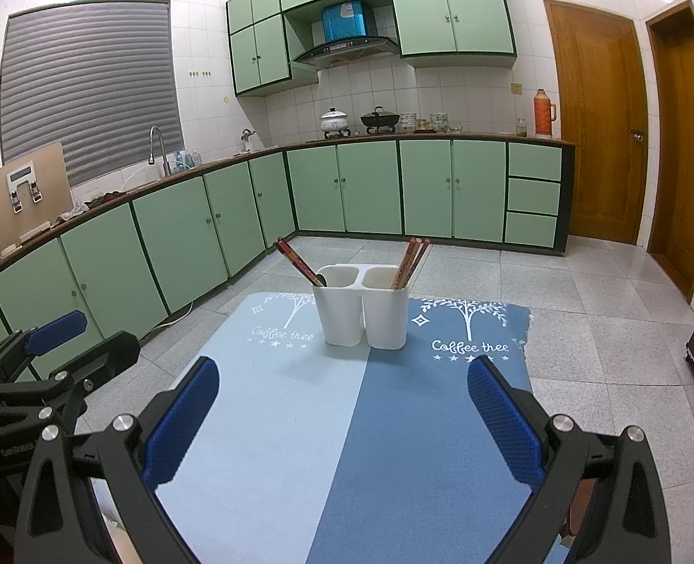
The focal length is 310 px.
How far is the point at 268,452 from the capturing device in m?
0.339

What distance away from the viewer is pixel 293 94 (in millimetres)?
2494

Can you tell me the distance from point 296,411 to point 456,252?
1.821 m

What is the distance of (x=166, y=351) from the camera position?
1338mm

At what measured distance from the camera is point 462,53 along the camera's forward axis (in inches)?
57.25

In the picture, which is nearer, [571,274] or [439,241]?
[571,274]

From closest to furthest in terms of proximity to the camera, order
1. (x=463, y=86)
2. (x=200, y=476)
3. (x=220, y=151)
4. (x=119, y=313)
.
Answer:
(x=200, y=476), (x=119, y=313), (x=463, y=86), (x=220, y=151)

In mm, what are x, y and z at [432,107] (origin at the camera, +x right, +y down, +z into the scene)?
(694, -1399, 2084)

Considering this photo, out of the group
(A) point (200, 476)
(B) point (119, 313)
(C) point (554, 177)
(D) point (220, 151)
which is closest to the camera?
(A) point (200, 476)

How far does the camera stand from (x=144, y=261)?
1.339 metres

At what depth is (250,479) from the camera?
30.3 cm

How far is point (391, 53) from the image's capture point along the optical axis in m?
1.939

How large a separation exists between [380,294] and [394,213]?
180.7 centimetres

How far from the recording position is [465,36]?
1.360 m

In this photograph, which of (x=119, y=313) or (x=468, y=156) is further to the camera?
(x=468, y=156)

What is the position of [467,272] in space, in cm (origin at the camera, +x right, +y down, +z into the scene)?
(71.9, -5.6, 171.8)

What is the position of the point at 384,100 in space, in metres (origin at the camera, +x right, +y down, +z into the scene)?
(0.320, -1.525, 2.210)

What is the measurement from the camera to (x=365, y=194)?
85.16 inches

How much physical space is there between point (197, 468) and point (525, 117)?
2648 millimetres

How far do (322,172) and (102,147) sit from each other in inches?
65.25

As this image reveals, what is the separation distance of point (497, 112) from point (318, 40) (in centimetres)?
170.2

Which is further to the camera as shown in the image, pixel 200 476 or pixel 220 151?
pixel 220 151

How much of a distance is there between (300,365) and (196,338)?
1.189 m
